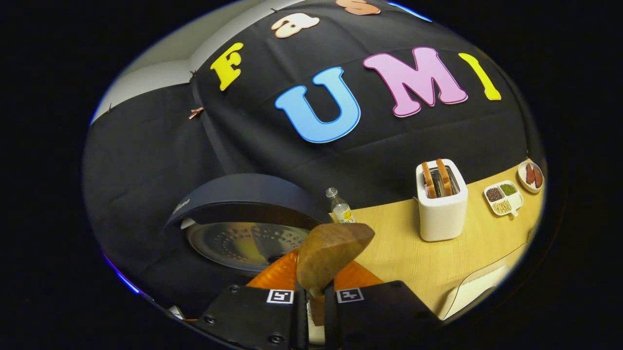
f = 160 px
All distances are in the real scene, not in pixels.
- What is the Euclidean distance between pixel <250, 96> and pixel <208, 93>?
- Approximately 30.0 centimetres.
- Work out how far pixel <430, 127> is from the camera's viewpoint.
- Approximately 41.8 centimetres.
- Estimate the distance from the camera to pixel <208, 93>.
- Approximately 58.1 centimetres.
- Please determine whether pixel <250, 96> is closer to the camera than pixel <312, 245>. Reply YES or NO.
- NO.
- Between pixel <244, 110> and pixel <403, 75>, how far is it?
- Approximately 68.9 centimetres.
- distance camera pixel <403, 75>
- Approximately 36.0 centimetres.
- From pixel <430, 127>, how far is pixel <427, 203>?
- Approximately 35.5 centimetres.
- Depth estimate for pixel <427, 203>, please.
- Approximately 27.0 centimetres.
